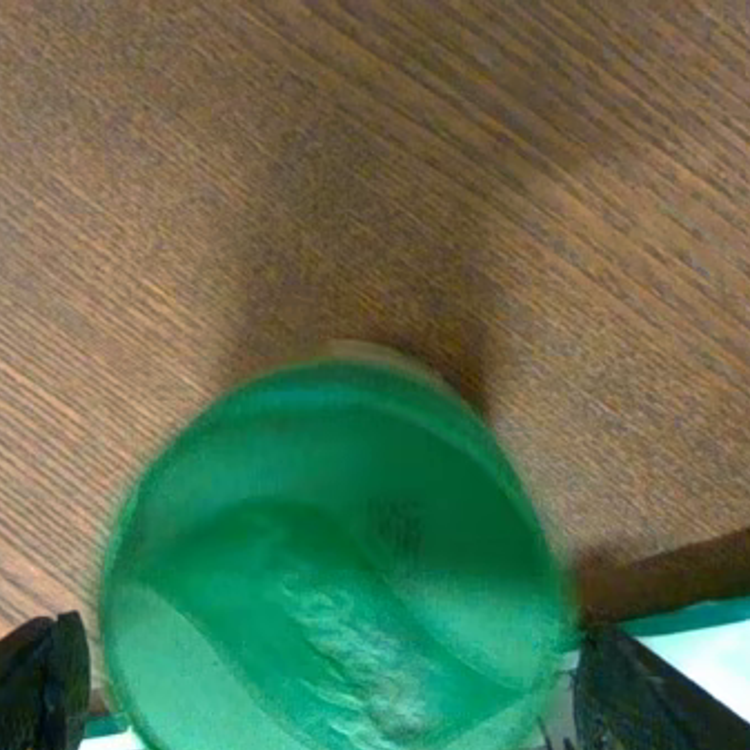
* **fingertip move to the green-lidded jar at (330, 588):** right 0.1 inches; up 0.3 inches; forward 0.2 inches
